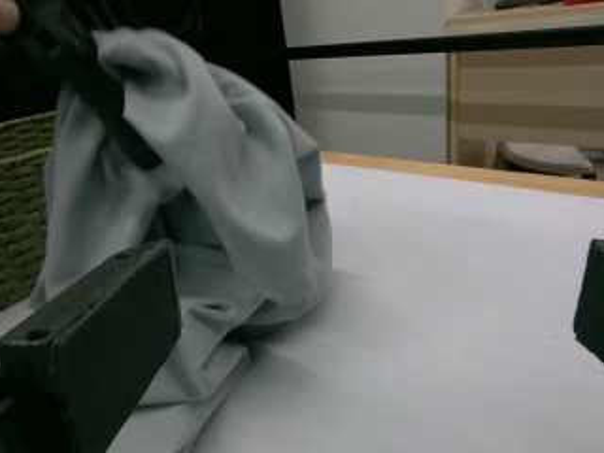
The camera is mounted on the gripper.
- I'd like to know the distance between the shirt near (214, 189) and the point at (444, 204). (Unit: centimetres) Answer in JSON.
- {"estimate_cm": 29.3}
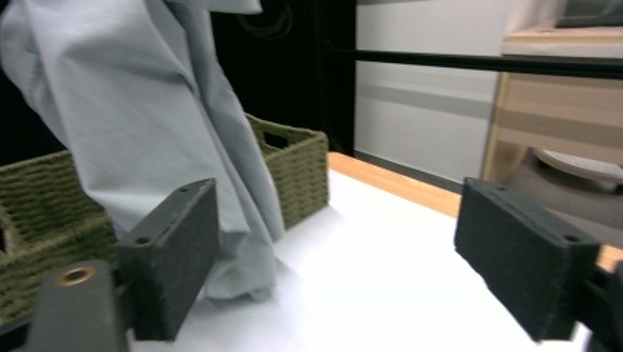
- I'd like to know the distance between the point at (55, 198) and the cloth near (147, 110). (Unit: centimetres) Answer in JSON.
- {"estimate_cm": 36.8}
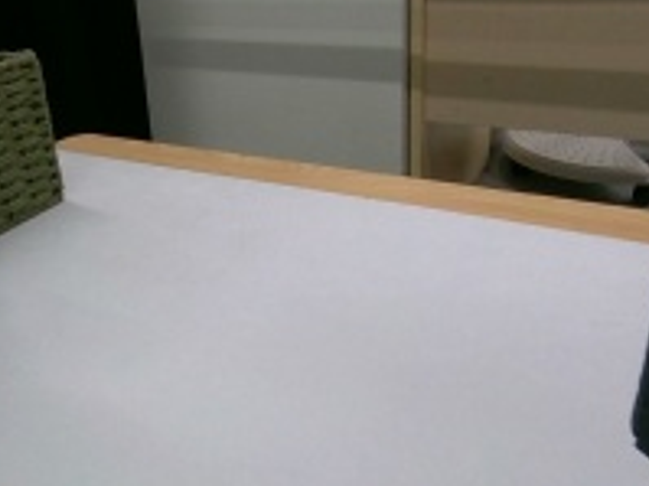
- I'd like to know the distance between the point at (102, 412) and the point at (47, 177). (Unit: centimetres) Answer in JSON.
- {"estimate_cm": 27.4}
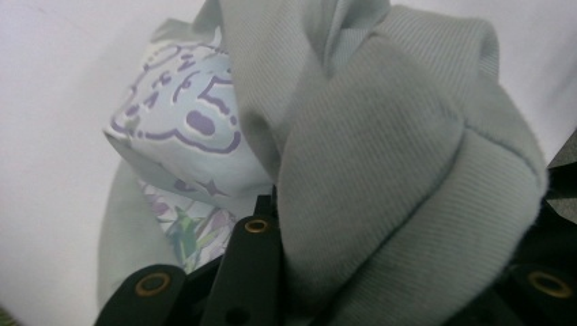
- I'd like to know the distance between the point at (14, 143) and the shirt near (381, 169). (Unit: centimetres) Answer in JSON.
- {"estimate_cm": 28.0}
